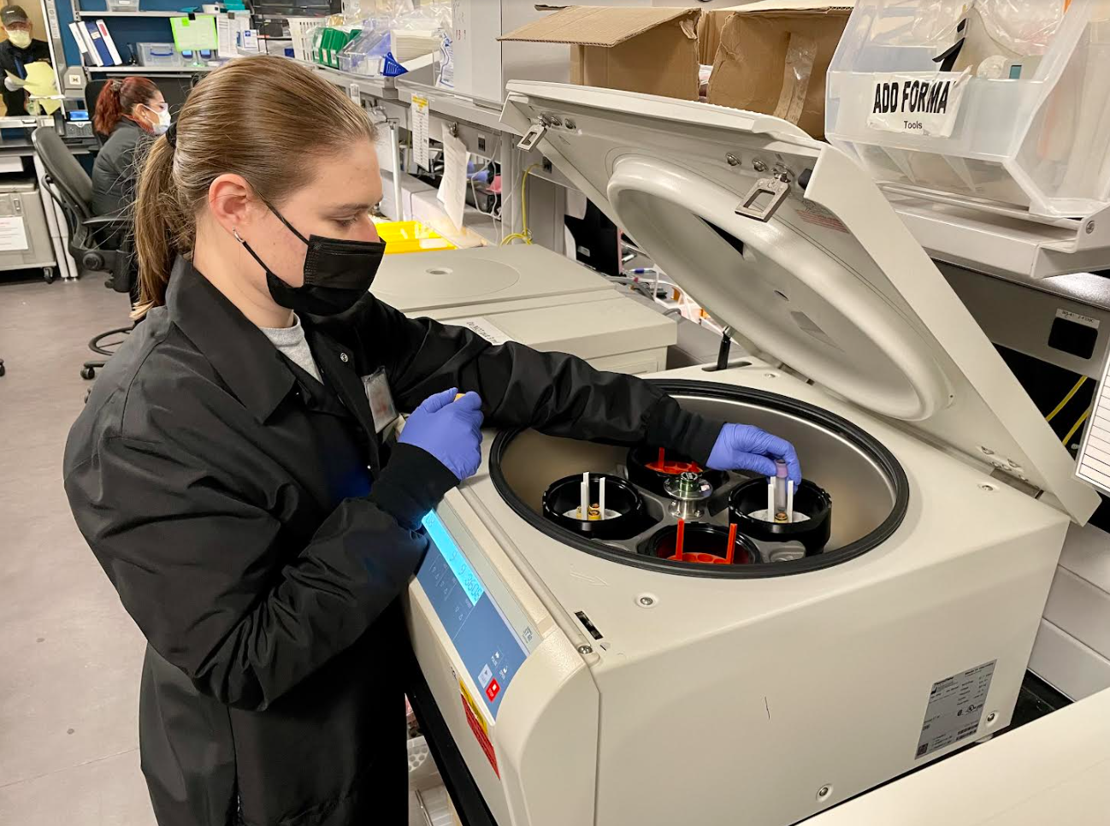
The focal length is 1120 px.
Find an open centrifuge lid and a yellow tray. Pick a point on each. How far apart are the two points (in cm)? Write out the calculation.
Open centrifuge lid: at (800, 263), depth ≈ 92.3 cm
Yellow tray: at (410, 238), depth ≈ 203.4 cm
Difference in the image plane ≈ 50.2 cm
Depth difference = 203.4 - 92.3 = 111.1 cm
Total distance = √(difference in the image plane² + depth difference²) = √(50.2² + 111.1²) = 121.9 cm
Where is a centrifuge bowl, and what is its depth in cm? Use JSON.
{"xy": [782, 416], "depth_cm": 119.5}
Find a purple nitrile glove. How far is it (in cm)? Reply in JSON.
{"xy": [752, 452], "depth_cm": 114.1}
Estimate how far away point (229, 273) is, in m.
1.027
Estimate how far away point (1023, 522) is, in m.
0.959
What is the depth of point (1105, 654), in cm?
98.0
